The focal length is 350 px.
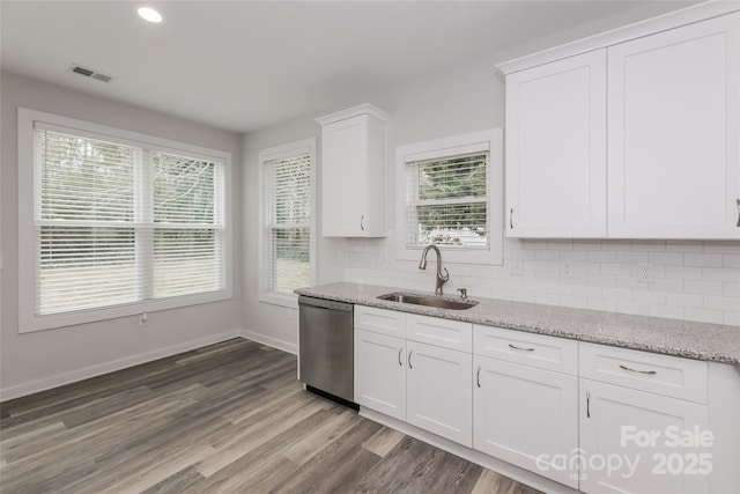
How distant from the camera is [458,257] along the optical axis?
285 centimetres

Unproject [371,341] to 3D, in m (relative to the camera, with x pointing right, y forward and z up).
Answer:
(0.01, 2.62, -0.71)

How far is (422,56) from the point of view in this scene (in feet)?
8.89

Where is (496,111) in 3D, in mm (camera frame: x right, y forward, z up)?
(960, 2652, 1026)

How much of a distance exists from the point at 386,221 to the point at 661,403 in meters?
2.25

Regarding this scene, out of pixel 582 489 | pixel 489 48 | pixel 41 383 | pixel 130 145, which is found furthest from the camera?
pixel 130 145

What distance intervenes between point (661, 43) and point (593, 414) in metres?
1.93

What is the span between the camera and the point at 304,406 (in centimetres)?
289

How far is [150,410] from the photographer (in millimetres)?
2818

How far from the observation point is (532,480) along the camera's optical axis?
6.46ft

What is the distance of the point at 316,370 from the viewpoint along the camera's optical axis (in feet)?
9.84

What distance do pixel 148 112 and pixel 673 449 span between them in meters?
5.01

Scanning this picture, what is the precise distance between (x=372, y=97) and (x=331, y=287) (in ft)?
6.13

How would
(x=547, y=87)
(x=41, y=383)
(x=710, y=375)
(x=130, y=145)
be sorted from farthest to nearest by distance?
(x=130, y=145)
(x=41, y=383)
(x=547, y=87)
(x=710, y=375)

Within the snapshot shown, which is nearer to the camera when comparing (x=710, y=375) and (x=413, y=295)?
(x=710, y=375)

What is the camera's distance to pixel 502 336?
2020mm

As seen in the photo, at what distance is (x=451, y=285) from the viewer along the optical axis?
288 centimetres

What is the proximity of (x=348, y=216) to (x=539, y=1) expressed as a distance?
2.01 meters

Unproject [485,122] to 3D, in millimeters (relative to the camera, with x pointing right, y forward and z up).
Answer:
(889, 2703, 965)

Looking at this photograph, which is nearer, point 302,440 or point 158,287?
point 302,440

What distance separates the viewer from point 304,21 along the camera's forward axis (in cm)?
227

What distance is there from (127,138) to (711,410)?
193 inches

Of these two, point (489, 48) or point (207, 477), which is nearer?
point (207, 477)
